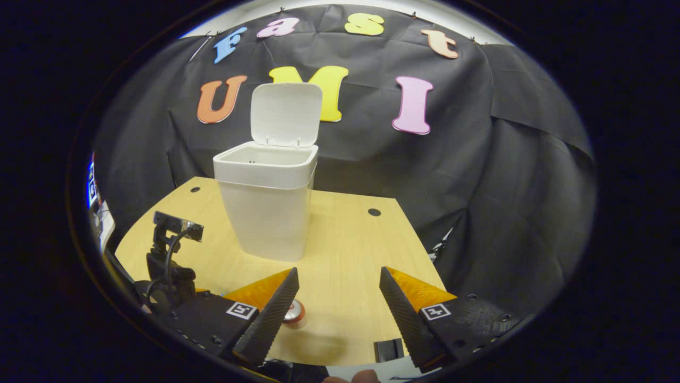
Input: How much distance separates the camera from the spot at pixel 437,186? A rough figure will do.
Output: That's 70 centimeters.
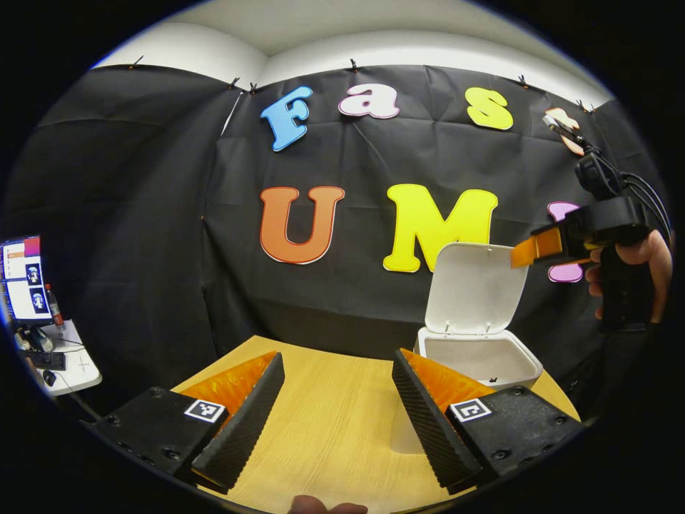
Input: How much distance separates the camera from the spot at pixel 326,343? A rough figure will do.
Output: That's 83 centimeters.
